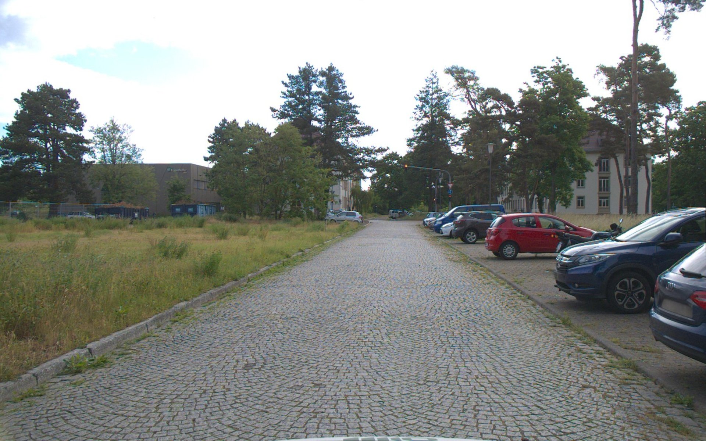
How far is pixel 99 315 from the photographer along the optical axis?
316 inches

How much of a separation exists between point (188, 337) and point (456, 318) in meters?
3.68

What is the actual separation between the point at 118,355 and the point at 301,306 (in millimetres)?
3360

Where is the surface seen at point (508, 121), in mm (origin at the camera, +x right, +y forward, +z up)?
(15139, 60089, 9197)

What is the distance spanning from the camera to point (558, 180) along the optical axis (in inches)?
2786

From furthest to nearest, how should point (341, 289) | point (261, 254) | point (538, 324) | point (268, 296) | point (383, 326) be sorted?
point (261, 254)
point (341, 289)
point (268, 296)
point (538, 324)
point (383, 326)

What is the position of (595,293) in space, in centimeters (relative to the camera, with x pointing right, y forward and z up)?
(380, 954, -118)

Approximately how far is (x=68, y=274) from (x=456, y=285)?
7.28 m

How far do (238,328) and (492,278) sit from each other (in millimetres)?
7541

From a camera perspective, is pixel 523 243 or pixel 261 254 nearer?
pixel 261 254

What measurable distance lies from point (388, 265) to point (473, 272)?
230cm

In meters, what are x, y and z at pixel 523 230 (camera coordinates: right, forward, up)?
(5.42, 19.49, -0.44)

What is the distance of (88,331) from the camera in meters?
7.22

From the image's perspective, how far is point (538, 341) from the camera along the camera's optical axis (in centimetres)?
724

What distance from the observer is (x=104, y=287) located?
933 centimetres

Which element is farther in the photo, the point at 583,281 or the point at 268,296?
the point at 268,296

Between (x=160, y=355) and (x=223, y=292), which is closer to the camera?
(x=160, y=355)

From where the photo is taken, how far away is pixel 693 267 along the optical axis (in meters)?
5.56

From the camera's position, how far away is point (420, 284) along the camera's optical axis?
12284 mm

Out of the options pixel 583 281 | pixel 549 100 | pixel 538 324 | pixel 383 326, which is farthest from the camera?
pixel 549 100

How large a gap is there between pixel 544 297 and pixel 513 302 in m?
0.91

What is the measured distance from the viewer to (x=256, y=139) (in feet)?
199

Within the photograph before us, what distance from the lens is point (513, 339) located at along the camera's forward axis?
7.37m
